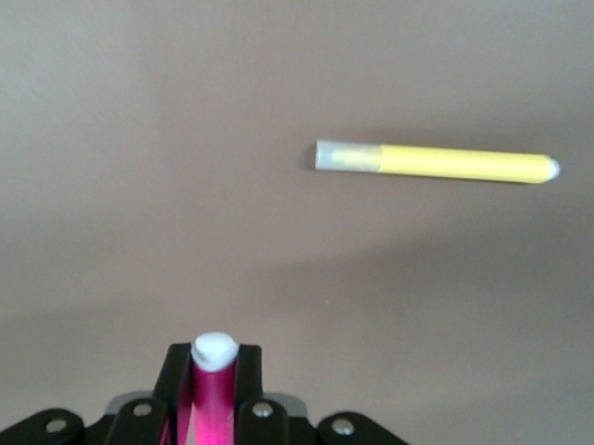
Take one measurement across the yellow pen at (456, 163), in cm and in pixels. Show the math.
True size ≈ 13.2 cm
Endpoints: (317, 154), (558, 170)
Size in the image = sqrt((558 - 317)^2 + (170 - 154)^2) = 242 px
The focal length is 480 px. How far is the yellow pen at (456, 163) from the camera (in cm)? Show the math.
Depth = focal length * true size / size in the image = 480 * 13.2 / 242 = 26.2 cm
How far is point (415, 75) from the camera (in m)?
0.26
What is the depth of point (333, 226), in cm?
28.4
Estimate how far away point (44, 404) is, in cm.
31.9
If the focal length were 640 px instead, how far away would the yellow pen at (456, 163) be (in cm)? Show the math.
Depth = focal length * true size / size in the image = 640 * 13.2 / 242 = 34.9 cm
